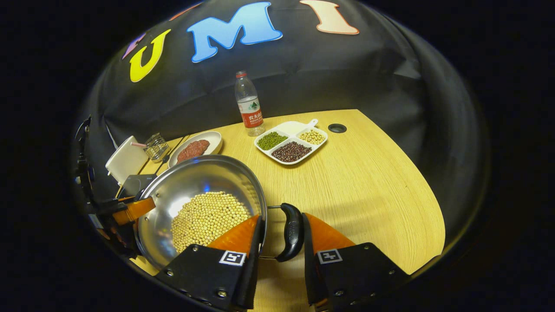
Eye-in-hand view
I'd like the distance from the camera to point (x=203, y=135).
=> 45.4 centimetres
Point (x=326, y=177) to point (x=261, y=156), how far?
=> 16.7 centimetres
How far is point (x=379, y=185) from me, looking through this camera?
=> 20.6 centimetres
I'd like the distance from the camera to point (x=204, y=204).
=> 21.4 centimetres
